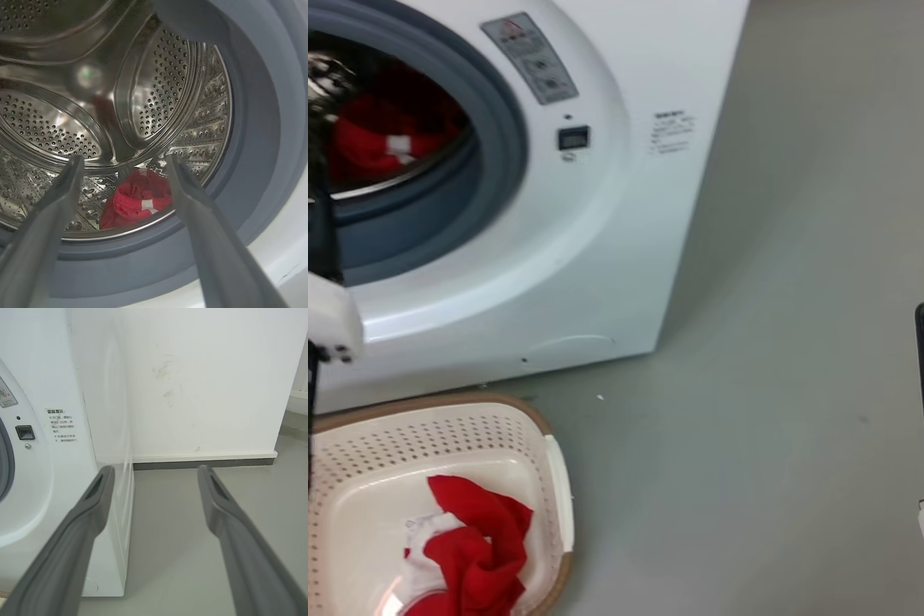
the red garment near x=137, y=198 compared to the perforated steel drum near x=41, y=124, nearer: red garment
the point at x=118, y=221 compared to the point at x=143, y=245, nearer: point at x=143, y=245
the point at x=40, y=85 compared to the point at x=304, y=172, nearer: point at x=304, y=172
